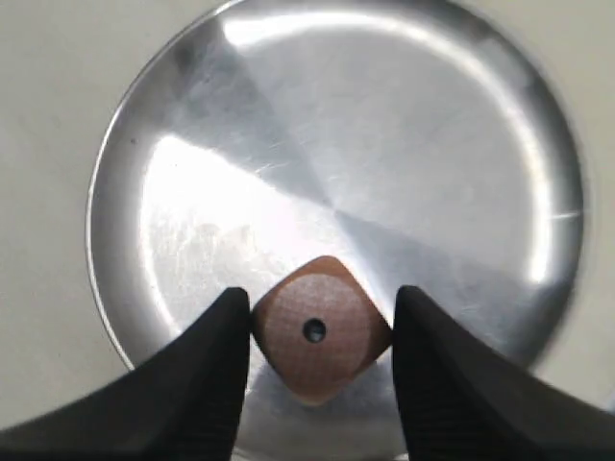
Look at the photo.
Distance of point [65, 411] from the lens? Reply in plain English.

62 millimeters, roughly.

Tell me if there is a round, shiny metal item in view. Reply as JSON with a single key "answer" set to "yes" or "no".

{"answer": "yes"}

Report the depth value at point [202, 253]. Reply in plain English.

Estimated at 255 millimeters.

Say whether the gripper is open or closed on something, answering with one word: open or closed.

Closed

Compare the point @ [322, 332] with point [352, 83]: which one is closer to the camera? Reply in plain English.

The point @ [322, 332].

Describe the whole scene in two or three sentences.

Two dark gripper fingers reach in from the bottom of the view, with a reddish-brown, rounded-corner object between their tips that has a dark round spot in its middle. Behind it is a shiny, round, silver metal dish or disc with bright reflections. The disc lies against a plain, pale surface.

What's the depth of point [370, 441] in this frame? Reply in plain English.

That's 235 millimeters.

